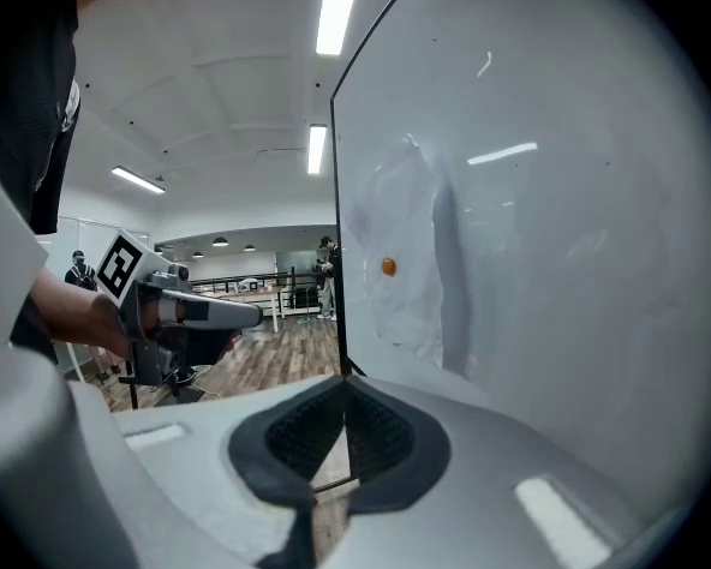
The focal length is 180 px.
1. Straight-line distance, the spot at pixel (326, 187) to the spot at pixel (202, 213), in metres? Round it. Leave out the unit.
3.1
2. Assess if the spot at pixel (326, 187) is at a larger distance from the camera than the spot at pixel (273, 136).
yep
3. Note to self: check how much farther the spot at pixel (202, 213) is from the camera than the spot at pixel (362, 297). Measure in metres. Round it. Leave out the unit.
3.0
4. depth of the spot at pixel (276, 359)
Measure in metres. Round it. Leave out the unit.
2.2
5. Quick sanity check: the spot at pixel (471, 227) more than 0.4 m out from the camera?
nope
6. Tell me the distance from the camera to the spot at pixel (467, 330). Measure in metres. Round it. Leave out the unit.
0.2
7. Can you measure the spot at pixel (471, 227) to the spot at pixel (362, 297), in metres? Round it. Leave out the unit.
0.3
